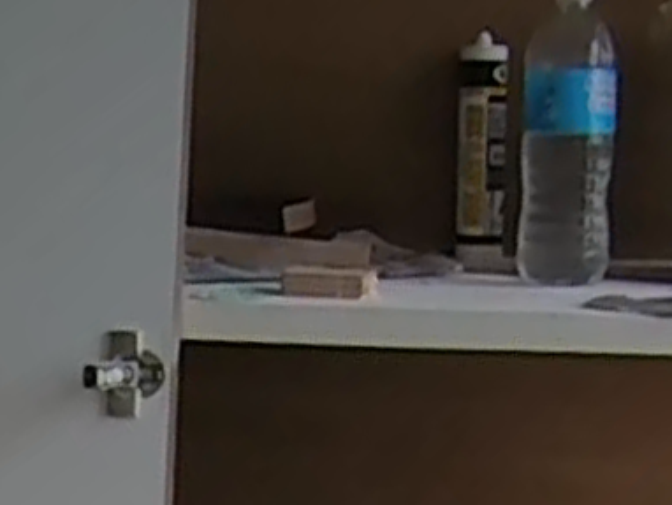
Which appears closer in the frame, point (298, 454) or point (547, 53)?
point (547, 53)

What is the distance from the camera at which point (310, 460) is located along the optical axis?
1438 mm

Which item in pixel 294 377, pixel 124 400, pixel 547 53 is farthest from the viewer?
pixel 294 377

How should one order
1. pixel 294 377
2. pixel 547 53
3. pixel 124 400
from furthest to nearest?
pixel 294 377, pixel 547 53, pixel 124 400

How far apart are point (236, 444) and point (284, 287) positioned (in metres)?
0.554

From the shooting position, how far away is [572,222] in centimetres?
105.5

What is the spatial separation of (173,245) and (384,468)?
1.871 feet

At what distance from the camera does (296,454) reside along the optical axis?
1.441m

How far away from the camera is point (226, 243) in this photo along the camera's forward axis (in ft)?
3.860

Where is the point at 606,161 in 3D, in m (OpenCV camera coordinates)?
(0.228, -0.077, 1.049)

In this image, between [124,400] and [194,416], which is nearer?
[124,400]

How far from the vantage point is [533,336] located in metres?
0.907

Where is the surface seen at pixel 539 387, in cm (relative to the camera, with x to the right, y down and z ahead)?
(20.5, 13.7, 124.4)

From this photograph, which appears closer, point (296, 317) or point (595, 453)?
point (296, 317)

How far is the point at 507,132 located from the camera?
122.7cm

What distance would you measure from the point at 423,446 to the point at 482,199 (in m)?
0.297

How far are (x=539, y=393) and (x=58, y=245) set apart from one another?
0.536m

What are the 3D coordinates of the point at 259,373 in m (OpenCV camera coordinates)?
(-0.087, 0.139, 1.418)

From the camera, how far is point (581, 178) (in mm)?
1049

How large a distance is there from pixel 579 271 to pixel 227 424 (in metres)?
0.551

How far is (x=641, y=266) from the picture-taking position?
1.159 m

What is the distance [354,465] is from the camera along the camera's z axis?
1.416 m

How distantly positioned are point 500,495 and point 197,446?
374 millimetres
